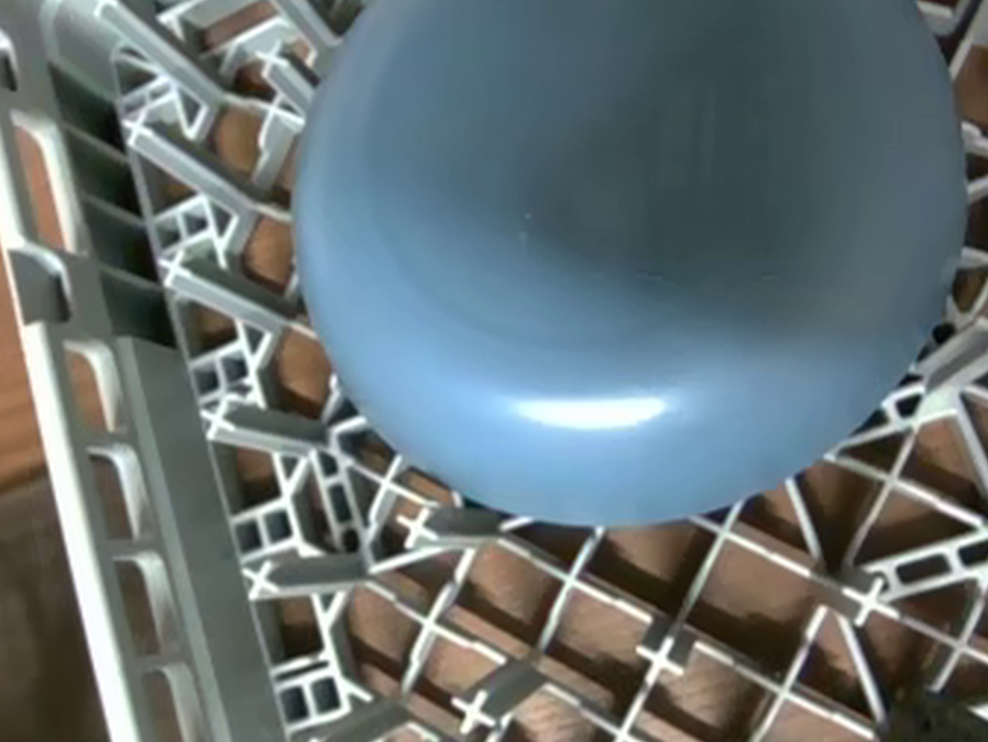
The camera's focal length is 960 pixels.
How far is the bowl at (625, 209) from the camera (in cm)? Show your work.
Real span ≈ 18.1 cm
Edges: (294, 214), (963, 214)
Apparent span = 963 - 294 = 669 px
Depth = focal length * real span / apparent span = 960 * 18.1 / 669 = 26.0 cm
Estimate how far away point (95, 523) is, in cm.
30.6
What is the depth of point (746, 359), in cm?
23.7
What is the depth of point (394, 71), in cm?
27.1
